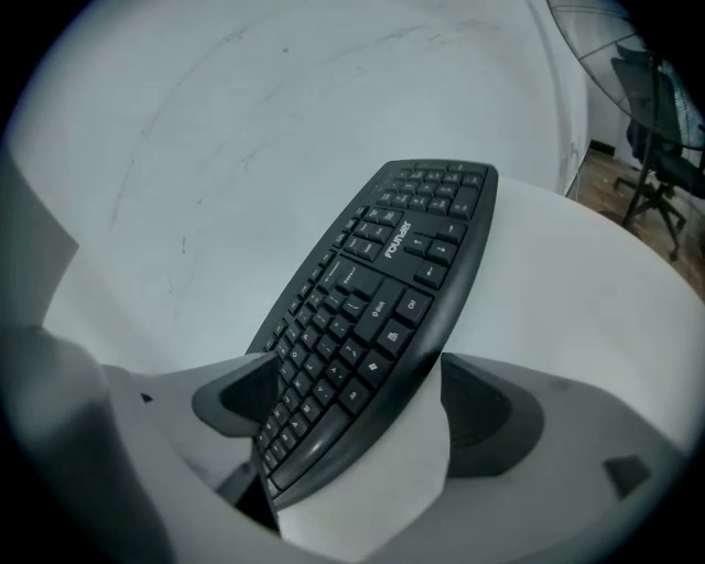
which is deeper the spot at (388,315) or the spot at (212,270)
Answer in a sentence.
Ranking the spot at (388,315) and the spot at (212,270) by depth, the farther comes out as the spot at (212,270).
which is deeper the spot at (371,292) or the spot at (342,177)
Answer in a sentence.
Ranking the spot at (371,292) and the spot at (342,177) by depth, the farther comes out as the spot at (342,177).
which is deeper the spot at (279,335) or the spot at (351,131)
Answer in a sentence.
Ranking the spot at (279,335) and the spot at (351,131) by depth, the farther comes out as the spot at (351,131).
